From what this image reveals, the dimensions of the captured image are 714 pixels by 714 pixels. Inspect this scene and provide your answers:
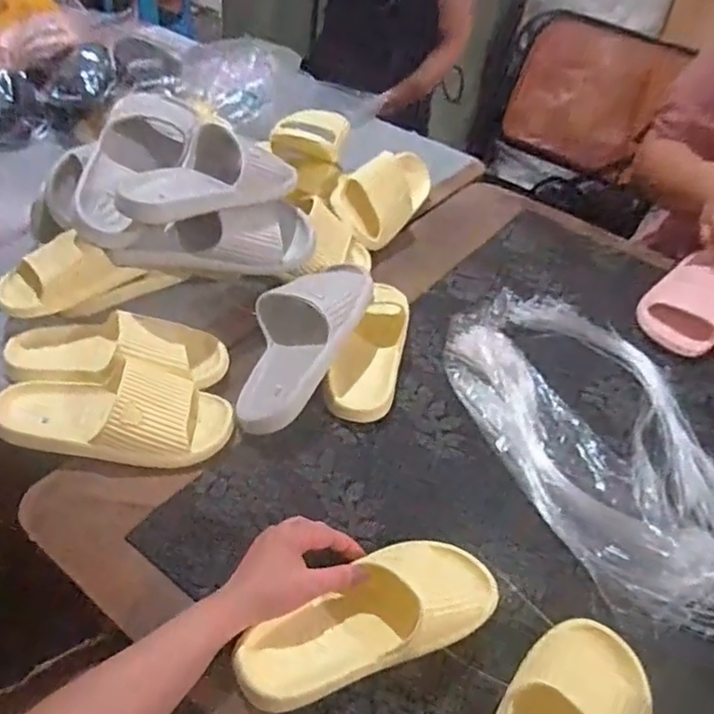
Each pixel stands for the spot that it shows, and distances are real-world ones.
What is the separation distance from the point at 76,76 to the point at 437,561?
38.09 inches

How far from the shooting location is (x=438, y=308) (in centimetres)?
90.2

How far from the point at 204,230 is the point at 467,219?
47.4cm

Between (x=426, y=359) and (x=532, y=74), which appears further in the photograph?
(x=532, y=74)

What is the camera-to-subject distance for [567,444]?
739 millimetres

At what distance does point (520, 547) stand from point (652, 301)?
1.619 ft

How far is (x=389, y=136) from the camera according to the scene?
1396 millimetres

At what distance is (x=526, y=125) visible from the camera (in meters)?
2.59

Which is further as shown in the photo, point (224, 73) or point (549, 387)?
point (224, 73)

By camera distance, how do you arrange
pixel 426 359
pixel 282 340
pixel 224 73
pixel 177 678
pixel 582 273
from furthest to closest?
pixel 224 73
pixel 582 273
pixel 426 359
pixel 282 340
pixel 177 678

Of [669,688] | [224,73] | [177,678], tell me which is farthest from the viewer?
[224,73]

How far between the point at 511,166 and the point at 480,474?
2.19 m

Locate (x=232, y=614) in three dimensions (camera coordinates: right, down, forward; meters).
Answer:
(-0.104, 0.218, 0.473)

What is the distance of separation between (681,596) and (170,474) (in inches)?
20.40

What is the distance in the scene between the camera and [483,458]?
2.309ft

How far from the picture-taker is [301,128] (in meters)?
0.98

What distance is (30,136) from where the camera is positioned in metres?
1.08

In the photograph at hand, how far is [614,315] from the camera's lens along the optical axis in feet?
3.11

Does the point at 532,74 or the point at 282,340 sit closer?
the point at 282,340

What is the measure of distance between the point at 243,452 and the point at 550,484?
336 millimetres

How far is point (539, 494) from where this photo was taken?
67.9cm

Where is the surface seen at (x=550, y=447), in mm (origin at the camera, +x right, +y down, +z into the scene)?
(213, 112, 732)

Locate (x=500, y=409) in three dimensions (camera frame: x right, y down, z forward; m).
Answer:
(0.162, 0.071, 0.754)
